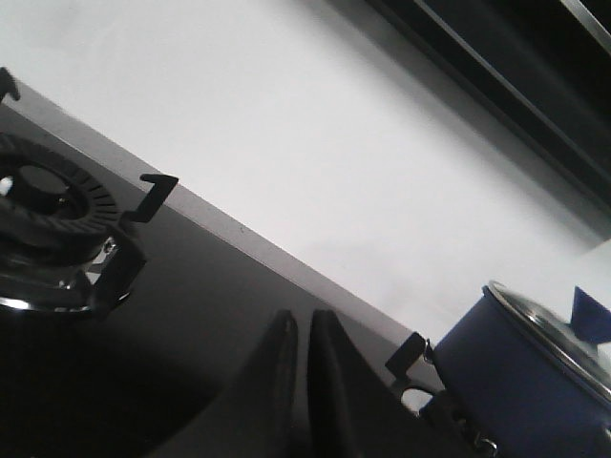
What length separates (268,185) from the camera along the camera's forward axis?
23.75 inches

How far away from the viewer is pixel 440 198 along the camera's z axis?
2.101ft

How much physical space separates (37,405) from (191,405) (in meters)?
0.090

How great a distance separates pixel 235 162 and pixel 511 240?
1.326 feet

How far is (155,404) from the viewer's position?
0.887ft

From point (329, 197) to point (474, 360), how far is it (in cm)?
28.9

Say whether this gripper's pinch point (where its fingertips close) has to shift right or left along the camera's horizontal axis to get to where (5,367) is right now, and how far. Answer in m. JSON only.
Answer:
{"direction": "left", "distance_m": 0.145}

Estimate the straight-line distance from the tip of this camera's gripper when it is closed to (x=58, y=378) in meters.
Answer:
0.187

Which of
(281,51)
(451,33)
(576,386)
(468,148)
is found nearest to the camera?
(576,386)

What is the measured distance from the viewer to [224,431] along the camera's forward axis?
64mm

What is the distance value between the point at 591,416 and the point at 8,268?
1.268 ft

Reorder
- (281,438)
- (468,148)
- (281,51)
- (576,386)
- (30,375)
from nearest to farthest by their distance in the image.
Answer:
1. (281,438)
2. (30,375)
3. (576,386)
4. (281,51)
5. (468,148)

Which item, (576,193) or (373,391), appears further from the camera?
(576,193)

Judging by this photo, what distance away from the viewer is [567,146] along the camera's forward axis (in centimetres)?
56.5

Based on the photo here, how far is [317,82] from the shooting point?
1.854ft

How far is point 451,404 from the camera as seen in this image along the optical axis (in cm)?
40.9

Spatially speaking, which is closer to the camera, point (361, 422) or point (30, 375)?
point (361, 422)

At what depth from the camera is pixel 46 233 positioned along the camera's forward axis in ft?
0.905

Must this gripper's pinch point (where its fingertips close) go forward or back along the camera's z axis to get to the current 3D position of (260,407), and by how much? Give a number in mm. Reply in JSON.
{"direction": "back", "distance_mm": 46}

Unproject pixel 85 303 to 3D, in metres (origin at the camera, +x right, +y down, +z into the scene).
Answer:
(-0.131, 0.056, 0.281)

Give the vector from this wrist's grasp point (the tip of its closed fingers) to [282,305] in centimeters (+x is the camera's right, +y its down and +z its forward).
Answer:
(-2.4, 6.7, 37.3)

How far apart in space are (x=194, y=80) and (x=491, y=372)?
1.400ft

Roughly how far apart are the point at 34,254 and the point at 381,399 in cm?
26.8

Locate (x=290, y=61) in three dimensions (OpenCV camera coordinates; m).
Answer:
(-0.018, -0.174, 0.552)

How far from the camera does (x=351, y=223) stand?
25.09 inches

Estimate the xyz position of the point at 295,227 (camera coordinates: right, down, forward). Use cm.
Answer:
(-1.4, 2.4, 62.9)

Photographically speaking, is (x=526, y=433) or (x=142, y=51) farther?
(x=142, y=51)
